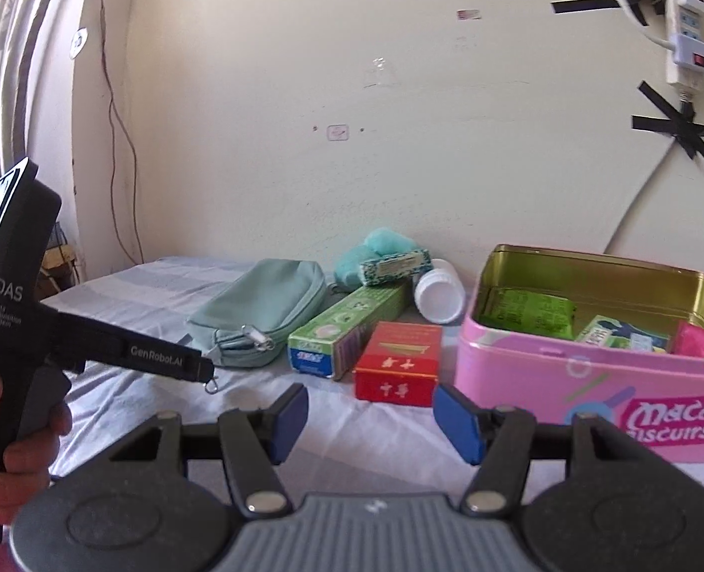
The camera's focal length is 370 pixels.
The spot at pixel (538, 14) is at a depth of 34.9 cm.
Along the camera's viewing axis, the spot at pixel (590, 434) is 6.9 cm out.
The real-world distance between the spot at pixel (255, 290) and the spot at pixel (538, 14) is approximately 51.2 cm.
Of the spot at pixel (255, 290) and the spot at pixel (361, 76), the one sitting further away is the spot at pixel (361, 76).
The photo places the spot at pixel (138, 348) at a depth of 16.1 cm.
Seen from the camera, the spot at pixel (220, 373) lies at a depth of 28.4 cm.
